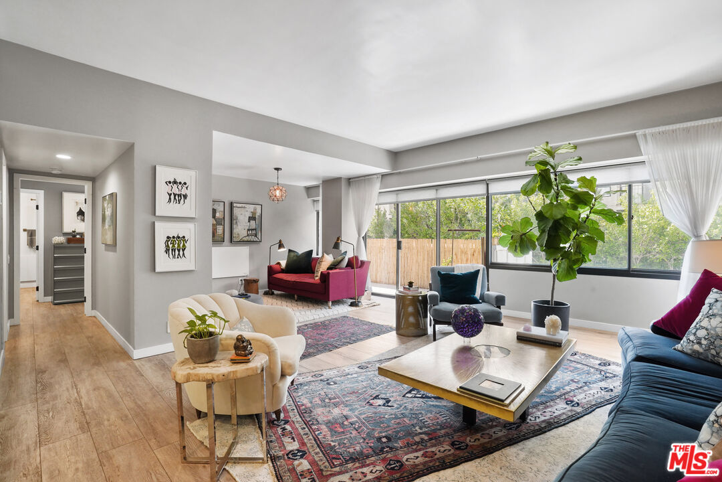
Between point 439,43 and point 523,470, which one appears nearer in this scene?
point 523,470

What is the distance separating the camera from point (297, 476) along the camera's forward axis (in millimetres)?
1781

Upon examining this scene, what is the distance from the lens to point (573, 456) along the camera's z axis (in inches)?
76.2

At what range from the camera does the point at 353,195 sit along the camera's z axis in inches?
281

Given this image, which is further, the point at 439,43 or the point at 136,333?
the point at 136,333

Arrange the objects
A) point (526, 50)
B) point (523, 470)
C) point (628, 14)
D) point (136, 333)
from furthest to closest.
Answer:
point (136, 333)
point (526, 50)
point (628, 14)
point (523, 470)

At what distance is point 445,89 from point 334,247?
3.13 m

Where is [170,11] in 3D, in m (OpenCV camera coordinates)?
(-1.31, -1.58, 2.40)

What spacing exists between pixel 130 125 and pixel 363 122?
266 centimetres

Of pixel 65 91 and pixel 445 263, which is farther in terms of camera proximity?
pixel 445 263

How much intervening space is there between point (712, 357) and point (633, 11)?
2.30 m

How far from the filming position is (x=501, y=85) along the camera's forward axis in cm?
350

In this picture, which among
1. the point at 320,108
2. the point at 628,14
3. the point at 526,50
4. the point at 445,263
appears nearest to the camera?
the point at 628,14

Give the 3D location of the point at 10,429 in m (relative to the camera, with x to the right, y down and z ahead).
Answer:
(-2.27, 1.22, 2.25)

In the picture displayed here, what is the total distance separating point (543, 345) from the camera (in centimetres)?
265

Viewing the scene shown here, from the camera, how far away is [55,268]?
6242 mm

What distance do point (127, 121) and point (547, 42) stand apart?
3805 mm

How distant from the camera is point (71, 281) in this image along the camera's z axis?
638cm

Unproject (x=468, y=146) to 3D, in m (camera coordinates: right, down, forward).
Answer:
(1.66, -1.45, 5.34)

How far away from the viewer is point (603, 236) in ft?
11.1

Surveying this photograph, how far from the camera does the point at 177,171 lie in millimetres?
3664

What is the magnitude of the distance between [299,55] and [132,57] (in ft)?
4.74

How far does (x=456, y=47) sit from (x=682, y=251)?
145 inches
